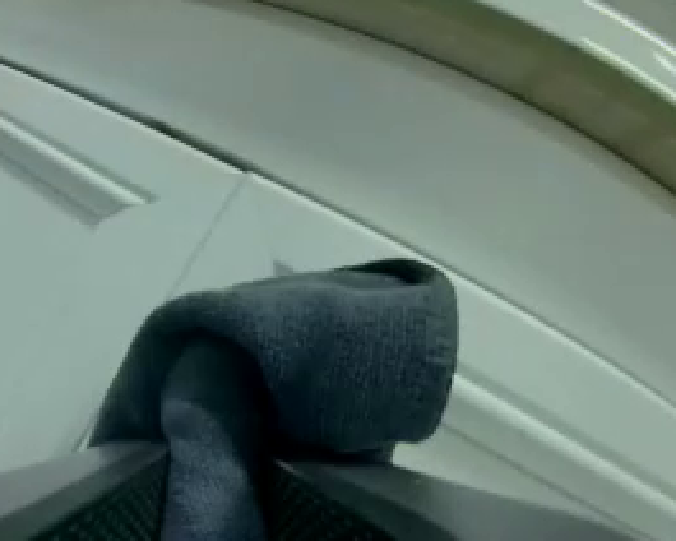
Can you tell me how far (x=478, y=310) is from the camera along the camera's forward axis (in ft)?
0.46

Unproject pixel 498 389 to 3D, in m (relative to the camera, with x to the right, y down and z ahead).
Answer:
(0.057, 0.040, 0.134)

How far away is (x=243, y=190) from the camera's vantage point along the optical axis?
0.476 feet

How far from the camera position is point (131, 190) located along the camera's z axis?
143 millimetres

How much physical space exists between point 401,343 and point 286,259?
61 mm

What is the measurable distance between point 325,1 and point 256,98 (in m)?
0.06

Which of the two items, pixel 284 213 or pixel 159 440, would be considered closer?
pixel 159 440

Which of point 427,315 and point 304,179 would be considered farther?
point 304,179

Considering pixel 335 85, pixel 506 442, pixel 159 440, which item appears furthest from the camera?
pixel 335 85

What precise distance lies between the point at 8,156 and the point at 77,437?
15.0 cm

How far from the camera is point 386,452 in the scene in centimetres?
10.0

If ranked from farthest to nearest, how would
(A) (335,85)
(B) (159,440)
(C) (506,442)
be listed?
(A) (335,85) > (C) (506,442) > (B) (159,440)

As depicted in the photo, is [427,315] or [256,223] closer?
[427,315]

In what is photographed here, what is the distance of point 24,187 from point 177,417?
0.15 meters

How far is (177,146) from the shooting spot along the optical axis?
0.487ft

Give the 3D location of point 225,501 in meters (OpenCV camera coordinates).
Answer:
(-0.026, 0.062, 0.090)

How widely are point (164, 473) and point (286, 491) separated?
3.3 centimetres

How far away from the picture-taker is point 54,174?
0.14m

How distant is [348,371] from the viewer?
0.09 m

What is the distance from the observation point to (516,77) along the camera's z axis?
6.33 inches

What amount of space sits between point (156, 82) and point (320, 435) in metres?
0.17

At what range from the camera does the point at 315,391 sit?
0.09 meters

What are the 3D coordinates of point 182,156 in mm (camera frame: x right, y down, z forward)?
(-64, -49, 147)
